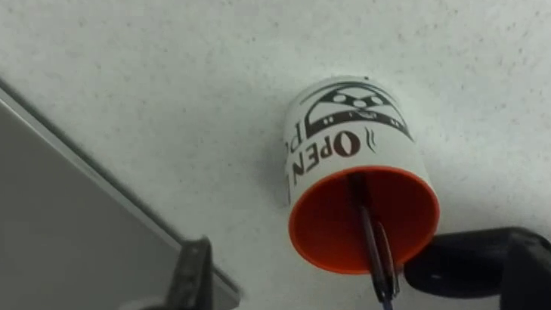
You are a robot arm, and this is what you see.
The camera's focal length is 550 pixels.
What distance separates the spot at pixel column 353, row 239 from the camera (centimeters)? 34.6
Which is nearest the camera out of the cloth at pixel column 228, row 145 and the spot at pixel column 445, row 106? Not visible.
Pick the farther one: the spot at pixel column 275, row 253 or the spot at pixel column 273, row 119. spot at pixel column 275, row 253
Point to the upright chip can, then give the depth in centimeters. No upright chip can visible.
